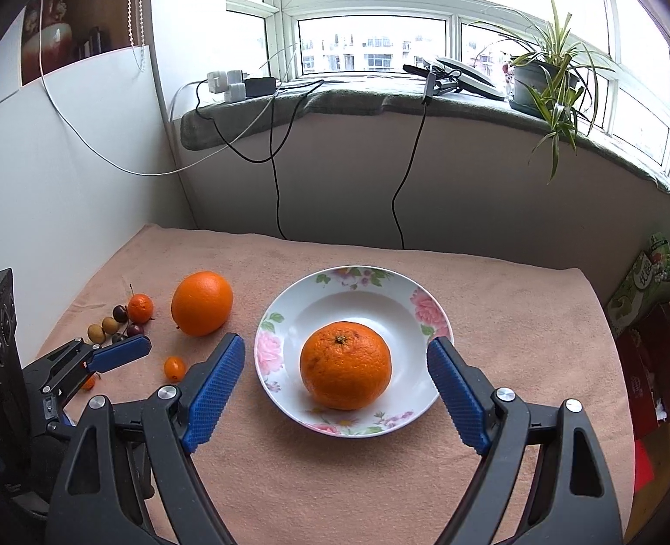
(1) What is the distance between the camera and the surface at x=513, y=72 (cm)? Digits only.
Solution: 32.7
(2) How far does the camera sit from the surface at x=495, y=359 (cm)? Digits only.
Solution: 22.9
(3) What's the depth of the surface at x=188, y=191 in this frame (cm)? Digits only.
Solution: 55.4
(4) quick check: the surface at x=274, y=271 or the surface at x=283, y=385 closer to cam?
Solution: surface at x=283, y=385
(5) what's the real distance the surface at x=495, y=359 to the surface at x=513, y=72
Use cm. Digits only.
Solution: 52.6
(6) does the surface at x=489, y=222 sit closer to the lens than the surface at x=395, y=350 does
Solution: No.
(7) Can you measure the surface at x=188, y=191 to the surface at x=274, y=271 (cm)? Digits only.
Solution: 39.4
